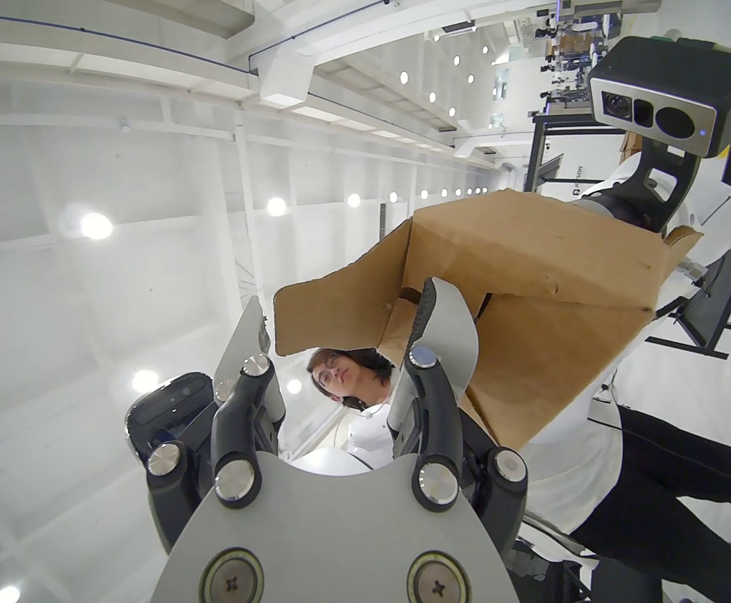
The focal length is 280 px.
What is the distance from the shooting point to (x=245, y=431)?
0.073 metres

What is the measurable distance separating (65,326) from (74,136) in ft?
7.981

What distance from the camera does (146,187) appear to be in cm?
381.6

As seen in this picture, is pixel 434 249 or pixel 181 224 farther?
pixel 181 224

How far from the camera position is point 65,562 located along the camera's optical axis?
333.6 centimetres

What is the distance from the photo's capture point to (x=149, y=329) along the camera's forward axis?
4.311m

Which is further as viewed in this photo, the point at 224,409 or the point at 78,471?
the point at 78,471

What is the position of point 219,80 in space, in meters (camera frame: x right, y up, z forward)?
(-1.619, 2.784, 3.396)

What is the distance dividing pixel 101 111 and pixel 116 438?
4.362m

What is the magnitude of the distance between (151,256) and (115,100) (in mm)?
2048

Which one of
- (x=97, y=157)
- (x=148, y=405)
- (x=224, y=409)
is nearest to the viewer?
(x=224, y=409)

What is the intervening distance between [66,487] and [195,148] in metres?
4.945

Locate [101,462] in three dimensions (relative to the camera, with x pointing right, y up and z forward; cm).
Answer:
(-337.7, -226.7, 371.9)

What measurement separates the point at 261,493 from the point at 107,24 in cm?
485.9

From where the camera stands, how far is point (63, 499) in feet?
11.126

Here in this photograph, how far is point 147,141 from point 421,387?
5.005 metres

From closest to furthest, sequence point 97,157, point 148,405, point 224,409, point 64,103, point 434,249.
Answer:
point 224,409 → point 434,249 → point 148,405 → point 64,103 → point 97,157

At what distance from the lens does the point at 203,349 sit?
4.883m

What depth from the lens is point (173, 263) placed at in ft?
14.201

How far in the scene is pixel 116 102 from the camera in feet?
10.758

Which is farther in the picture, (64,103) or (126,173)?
(126,173)

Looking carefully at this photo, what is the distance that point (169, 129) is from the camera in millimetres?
3737

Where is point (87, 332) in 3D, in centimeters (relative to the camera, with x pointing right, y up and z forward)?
(-355.6, -45.5, 375.4)
